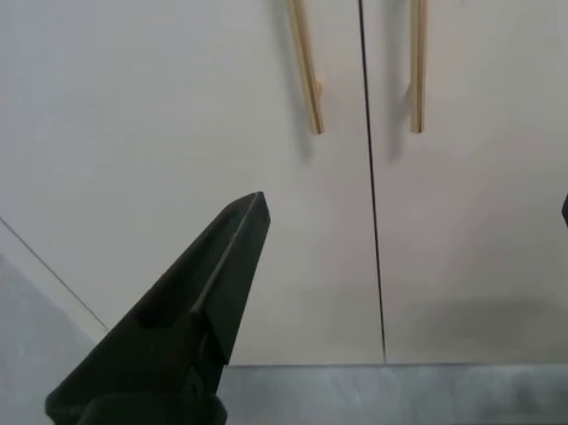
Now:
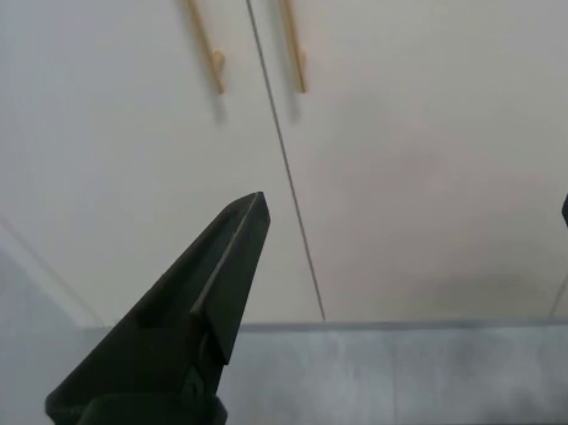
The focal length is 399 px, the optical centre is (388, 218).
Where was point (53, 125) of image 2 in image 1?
[109, 180]
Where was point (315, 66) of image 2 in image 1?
[443, 112]
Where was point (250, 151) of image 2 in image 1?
[342, 205]
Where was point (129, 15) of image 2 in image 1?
[224, 53]
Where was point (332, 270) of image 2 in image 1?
[408, 323]
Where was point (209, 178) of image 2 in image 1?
[288, 234]
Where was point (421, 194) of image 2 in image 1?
[529, 247]
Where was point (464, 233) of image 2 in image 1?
[565, 285]
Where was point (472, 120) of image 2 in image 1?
out of view
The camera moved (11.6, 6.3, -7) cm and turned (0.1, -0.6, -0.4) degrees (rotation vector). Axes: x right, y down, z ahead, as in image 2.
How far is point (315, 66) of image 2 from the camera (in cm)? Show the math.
Match in image 1: (443, 112)
Lens distortion: small
Without the rotation = (443, 112) rotated by (-0.1, 0.6, 0.4) degrees = (448, 113)
Disparity in x = 448 − 315 = 133 px
Pixels from centre = 448 − 388 = 60 px
Depth = (focal length × move right − pixels from centre × move ahead) / disparity = (399 × 11.6 − 60 × (-7)) / 133 = (4628.4 − (-420)) / 133 = 5048.4 / 133 = 38.0 cm
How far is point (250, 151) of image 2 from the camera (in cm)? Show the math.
Match in image 1: (342, 205)
Lens distortion: small
Without the rotation = (342, 205) rotated by (-0.1, 0.6, 0.4) degrees = (346, 205)
Disparity in x = 346 − 250 = 96 px
Pixels from centre = 346 − 388 = -42 px
Depth = (focal length × move right − pixels from centre × move ahead) / disparity = (399 × 11.6 − (-42) × (-7)) / 96 = (4628.4 − 294) / 96 = 4334.4 / 96 = 45.1 cm
